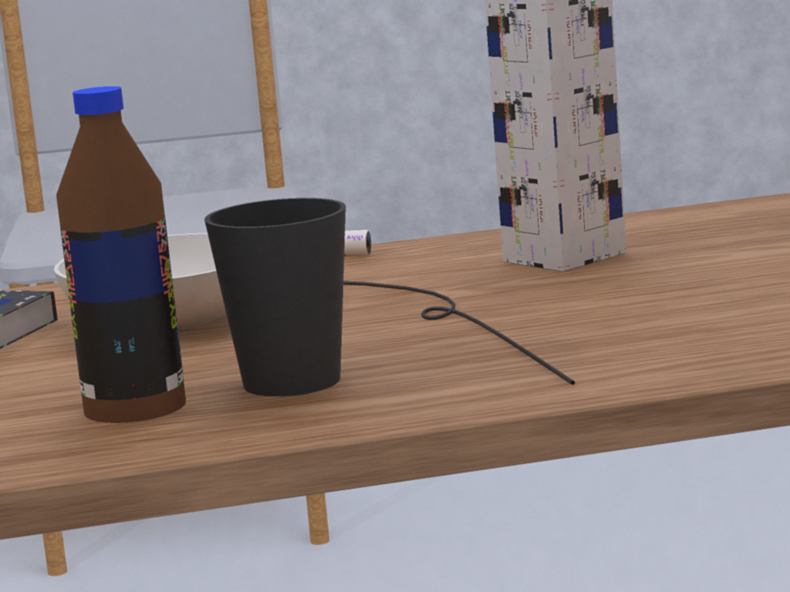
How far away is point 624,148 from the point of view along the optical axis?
4587mm

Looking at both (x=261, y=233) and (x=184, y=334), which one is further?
(x=184, y=334)

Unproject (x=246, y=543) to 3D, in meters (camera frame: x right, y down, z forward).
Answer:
(-0.218, 0.363, 2.795)

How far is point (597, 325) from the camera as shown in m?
1.320

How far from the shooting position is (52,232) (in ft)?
9.260

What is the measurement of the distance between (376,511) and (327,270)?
67.54 inches

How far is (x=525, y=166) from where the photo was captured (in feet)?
4.882

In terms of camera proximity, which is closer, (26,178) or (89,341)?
(89,341)

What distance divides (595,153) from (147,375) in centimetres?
46.3

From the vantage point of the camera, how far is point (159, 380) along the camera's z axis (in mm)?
1190

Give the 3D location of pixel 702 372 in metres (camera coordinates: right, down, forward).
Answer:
(0.192, 0.048, 1.191)

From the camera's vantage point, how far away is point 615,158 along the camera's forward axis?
1504mm

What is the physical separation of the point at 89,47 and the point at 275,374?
1.840 m

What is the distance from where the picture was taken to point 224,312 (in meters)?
1.401

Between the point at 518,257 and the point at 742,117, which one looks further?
the point at 742,117

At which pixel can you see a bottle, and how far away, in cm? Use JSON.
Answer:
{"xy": [118, 270], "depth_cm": 116.6}

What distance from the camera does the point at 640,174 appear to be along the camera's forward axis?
4606 mm

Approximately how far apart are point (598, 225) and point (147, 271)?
17.88 inches
